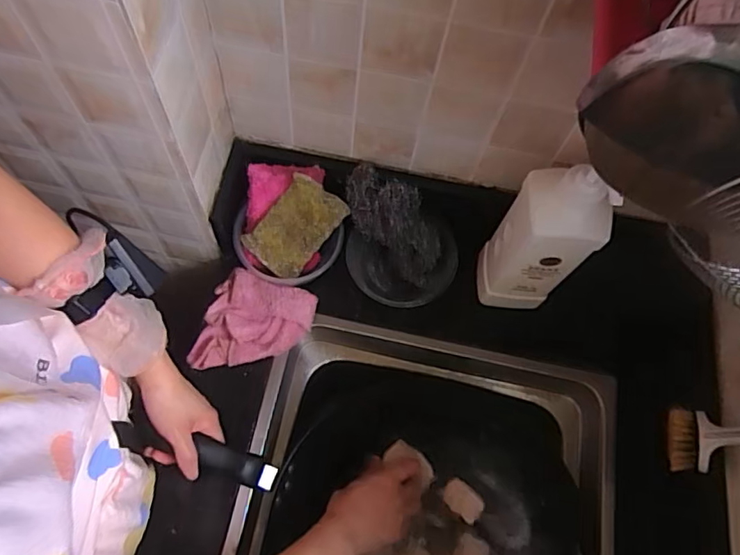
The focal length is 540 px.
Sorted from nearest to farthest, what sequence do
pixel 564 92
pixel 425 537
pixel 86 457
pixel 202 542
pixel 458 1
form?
pixel 86 457, pixel 458 1, pixel 564 92, pixel 202 542, pixel 425 537

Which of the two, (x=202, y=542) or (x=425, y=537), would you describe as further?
(x=425, y=537)

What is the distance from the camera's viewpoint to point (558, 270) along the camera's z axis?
59.9 cm

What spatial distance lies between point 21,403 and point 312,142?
0.433 meters

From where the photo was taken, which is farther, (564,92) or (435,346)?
(435,346)

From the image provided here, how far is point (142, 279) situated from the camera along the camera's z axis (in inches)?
20.01

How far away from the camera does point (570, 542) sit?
634 millimetres

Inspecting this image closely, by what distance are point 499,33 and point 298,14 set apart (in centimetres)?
17.8

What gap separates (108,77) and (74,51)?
0.095ft

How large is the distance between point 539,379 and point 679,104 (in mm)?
486

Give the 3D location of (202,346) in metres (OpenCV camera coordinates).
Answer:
(-0.208, 0.085, 0.651)

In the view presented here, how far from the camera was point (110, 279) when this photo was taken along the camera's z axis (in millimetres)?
490

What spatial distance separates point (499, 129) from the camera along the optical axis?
0.574m

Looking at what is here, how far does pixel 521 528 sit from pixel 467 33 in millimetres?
558

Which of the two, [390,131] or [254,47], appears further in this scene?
[390,131]

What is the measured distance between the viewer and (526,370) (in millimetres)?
688

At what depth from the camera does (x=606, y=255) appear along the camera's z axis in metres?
0.697

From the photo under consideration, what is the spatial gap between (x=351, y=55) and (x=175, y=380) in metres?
0.377

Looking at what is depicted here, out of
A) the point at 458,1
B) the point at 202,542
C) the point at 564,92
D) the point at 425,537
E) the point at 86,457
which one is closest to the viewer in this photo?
the point at 86,457

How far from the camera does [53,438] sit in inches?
13.61

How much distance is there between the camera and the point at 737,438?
502 mm

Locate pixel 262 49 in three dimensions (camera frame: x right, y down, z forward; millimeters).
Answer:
(-107, -225, 523)

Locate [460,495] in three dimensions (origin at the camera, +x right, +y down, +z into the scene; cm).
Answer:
(11.4, 27.7, 68.8)
